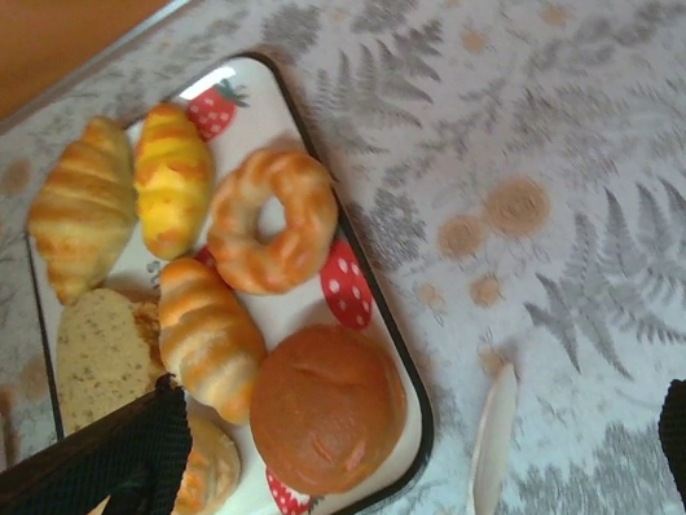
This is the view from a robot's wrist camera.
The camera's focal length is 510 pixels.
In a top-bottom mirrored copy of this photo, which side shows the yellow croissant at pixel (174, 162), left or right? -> left
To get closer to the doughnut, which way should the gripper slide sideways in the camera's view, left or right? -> left
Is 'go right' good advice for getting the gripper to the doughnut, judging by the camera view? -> no
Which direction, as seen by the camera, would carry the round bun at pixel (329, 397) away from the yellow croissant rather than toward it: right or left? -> right
